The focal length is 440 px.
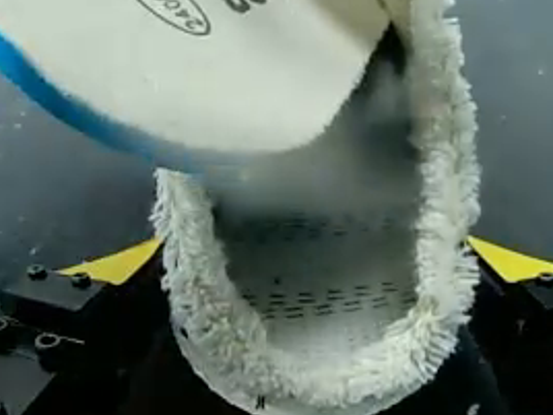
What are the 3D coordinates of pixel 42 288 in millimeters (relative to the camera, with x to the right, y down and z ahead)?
(-45, 18, 76)

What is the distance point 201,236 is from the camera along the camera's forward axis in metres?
0.10

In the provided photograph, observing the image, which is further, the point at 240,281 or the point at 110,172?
the point at 110,172

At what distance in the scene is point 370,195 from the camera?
0.11 meters

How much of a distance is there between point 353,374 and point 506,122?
13.3 centimetres

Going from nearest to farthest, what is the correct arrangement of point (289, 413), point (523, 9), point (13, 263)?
1. point (289, 413)
2. point (13, 263)
3. point (523, 9)

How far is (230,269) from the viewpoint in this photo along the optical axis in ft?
0.34

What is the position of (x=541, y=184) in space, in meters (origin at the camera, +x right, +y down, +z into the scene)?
(0.100, -0.004, 0.144)

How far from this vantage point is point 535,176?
0.15 meters

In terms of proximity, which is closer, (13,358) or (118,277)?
(13,358)

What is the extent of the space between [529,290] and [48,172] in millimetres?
159

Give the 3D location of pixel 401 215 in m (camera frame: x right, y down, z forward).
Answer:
(0.031, 0.003, 0.108)

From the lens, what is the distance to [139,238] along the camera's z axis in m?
0.14

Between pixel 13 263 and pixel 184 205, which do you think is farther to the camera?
pixel 13 263

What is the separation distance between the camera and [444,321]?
0.287ft

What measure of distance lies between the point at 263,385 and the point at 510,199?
0.11 m

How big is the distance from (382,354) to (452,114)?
0.187 ft

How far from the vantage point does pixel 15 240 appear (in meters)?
0.13

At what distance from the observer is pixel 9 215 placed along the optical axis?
139 mm

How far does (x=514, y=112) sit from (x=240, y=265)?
142 mm

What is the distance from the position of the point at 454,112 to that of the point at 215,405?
0.10 meters

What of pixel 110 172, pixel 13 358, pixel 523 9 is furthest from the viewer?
pixel 523 9

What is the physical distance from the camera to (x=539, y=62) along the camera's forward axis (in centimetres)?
19.5
